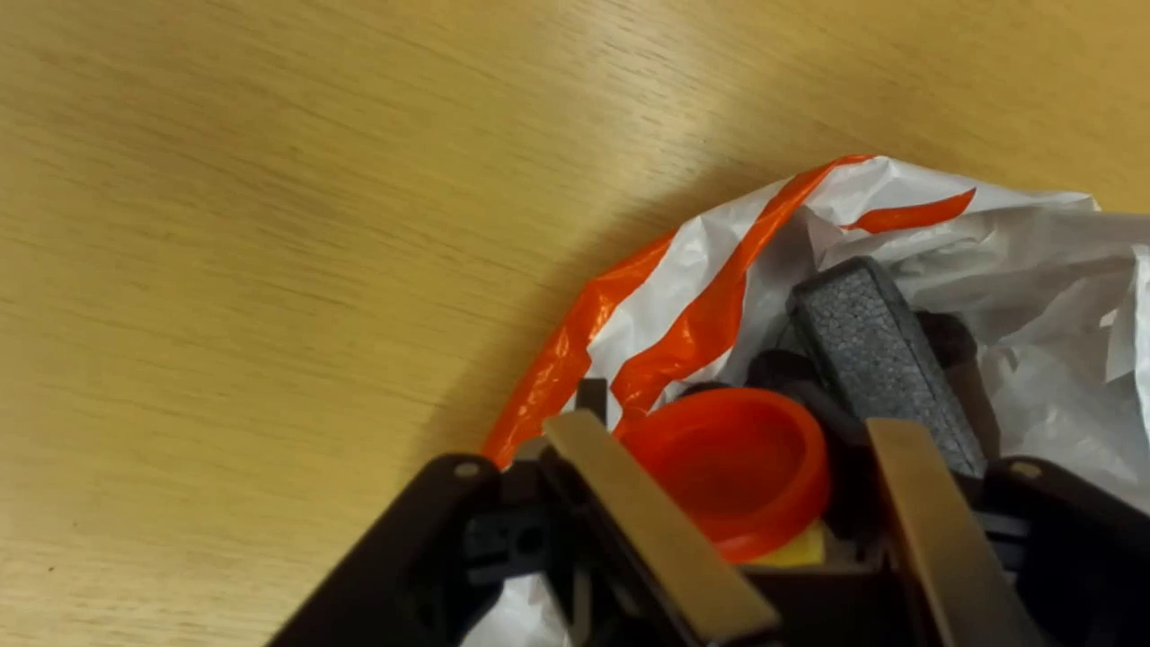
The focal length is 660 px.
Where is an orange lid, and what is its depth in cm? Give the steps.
Location: (729, 446)
Opposite edges: (688, 397), (805, 527)
Size in the image = sqrt((805 - 688)^2 + (527 - 397)^2) = 175 px
Physical size ≈ 3.6 cm
Distance = focal length * physical size / size in the image = 660 * 3.6 / 175 = 13.6 cm
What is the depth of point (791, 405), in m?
0.141
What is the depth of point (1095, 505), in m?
0.110
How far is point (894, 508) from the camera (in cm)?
10.4
